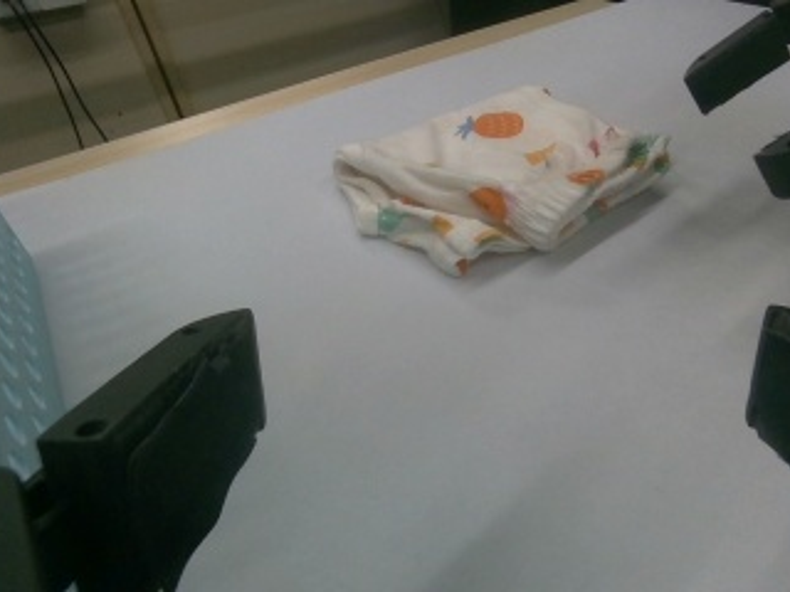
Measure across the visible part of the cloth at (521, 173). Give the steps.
Actual size ≈ 14.9 cm
Opposite edges: (358, 227), (644, 133)
Size in the image = √((644 − 358)² + (227 − 133)²) = 301 px
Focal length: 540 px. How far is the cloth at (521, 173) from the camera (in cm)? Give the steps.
Depth = focal length × actual size / size in the image = 540 × 14.9 / 301 = 26.7 cm
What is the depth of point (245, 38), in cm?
137.1
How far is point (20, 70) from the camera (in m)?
1.080
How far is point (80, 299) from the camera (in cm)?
24.8
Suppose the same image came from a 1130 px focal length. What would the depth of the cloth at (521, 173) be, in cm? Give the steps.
Depth = focal length × actual size / size in the image = 1130 × 14.9 / 301 = 55.9 cm
